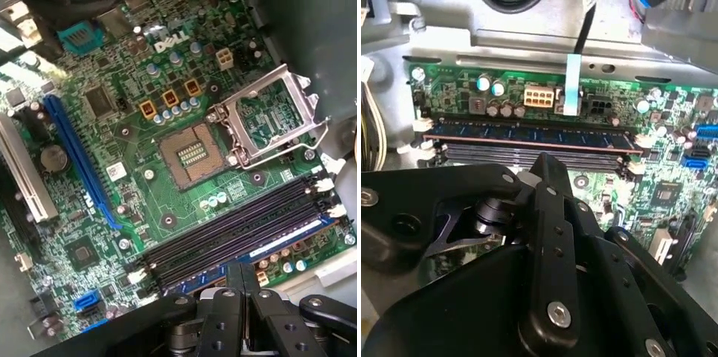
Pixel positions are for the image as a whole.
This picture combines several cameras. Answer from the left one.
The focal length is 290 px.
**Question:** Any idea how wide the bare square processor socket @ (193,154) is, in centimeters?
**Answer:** 4.0 centimeters

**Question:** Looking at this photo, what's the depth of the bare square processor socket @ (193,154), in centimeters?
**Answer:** 22.2 centimeters

